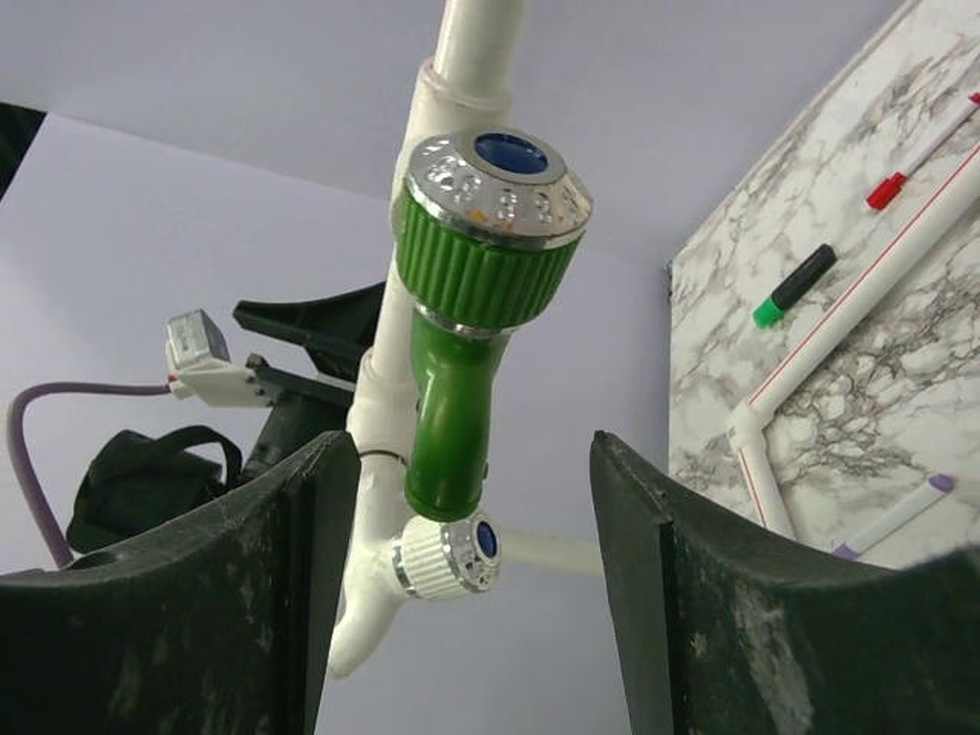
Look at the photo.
the green faucet seen at (469,305) is the destination; in depth from the camera, the white faucet seen at (427,559) goes closer
In the image, the sideways direction toward the white faucet seen at (427,559) for the gripper is left.
the on-screen vertical direction for getting the green faucet seen at (469,305) to the white faucet seen at (427,559) is down
